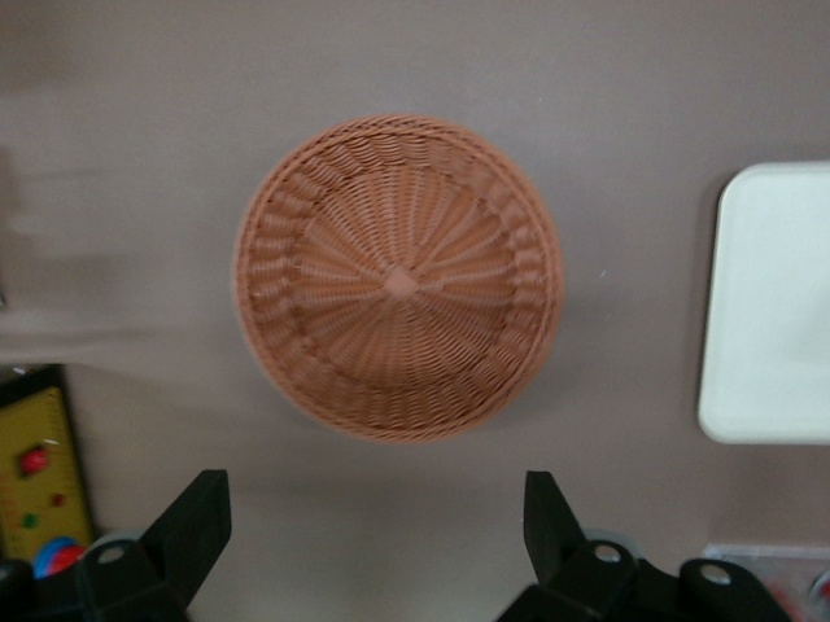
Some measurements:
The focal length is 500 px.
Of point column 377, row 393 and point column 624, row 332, point column 624, row 332 is lower.
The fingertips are 34.6 centimeters off the table.
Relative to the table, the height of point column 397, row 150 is 2.9 centimeters.
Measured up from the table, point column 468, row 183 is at 1.5 centimeters.
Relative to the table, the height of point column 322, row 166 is 3.7 centimeters.
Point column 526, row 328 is 4.2 centimeters above the table.
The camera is 49.4 centimeters above the table.
